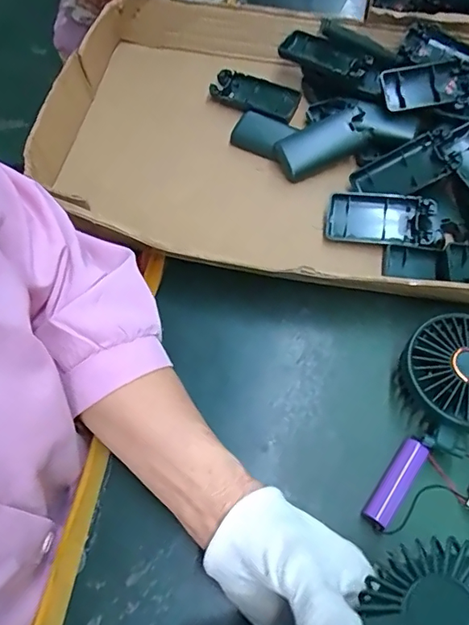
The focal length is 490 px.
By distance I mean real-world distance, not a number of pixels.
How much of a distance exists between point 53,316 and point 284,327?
0.19m

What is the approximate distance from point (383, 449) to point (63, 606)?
245 mm

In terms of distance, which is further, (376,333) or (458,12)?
(458,12)

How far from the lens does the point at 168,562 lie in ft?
1.11

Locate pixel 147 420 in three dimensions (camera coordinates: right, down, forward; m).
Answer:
(-0.058, 0.072, 0.329)

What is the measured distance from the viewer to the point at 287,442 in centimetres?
37.6

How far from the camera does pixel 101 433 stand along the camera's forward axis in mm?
348

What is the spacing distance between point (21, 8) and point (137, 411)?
6.407 ft

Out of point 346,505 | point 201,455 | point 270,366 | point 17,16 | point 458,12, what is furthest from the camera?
point 17,16

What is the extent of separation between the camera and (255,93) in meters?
0.54

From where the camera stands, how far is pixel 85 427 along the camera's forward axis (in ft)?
1.19

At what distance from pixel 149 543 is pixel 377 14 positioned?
0.55 meters

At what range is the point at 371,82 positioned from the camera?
494 millimetres

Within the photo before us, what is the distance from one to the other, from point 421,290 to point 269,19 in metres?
0.35

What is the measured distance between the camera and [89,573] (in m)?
0.33

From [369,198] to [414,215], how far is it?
4.3cm

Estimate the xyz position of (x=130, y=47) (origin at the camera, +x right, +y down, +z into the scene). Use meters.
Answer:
(-0.118, -0.303, 0.559)

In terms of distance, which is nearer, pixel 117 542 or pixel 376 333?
pixel 117 542

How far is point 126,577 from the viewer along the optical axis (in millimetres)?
333

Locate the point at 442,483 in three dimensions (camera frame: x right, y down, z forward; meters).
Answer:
(0.154, 0.127, 0.365)

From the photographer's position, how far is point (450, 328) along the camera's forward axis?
0.38 meters

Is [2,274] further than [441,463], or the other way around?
[441,463]

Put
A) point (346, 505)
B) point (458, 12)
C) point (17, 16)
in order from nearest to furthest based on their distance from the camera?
point (346, 505), point (458, 12), point (17, 16)
